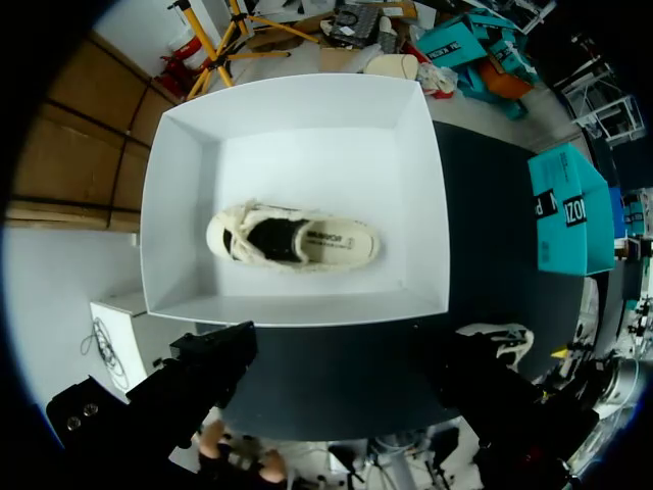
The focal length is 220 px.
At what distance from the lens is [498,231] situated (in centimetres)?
34.8

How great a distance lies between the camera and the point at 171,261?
0.27 m

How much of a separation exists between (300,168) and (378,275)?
21.7 centimetres

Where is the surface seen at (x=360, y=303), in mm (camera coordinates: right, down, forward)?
(38, 70, 280)

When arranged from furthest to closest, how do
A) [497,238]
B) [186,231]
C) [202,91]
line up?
1. [202,91]
2. [497,238]
3. [186,231]

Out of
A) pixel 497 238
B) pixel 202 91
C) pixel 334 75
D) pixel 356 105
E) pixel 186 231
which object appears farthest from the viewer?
pixel 202 91

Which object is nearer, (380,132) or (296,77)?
(296,77)

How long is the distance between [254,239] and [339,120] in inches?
9.41

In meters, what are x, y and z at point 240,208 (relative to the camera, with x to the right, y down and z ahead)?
(-0.121, -0.056, 0.264)

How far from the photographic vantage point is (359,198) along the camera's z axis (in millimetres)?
342

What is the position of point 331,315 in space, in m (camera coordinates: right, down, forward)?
(-0.001, 0.071, 0.230)

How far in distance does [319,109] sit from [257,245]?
22.7 cm

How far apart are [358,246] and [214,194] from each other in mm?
269

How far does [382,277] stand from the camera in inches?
13.52

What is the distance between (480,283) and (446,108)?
4.527 feet

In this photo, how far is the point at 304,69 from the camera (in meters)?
1.06

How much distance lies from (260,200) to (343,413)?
44.0 cm

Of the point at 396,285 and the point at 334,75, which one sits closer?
the point at 334,75

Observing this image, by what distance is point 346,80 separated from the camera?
0.21 meters

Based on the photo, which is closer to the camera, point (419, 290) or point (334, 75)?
point (334, 75)

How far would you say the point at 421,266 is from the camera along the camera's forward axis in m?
0.27

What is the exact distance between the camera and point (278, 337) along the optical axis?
34.4cm

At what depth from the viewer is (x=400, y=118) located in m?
0.30
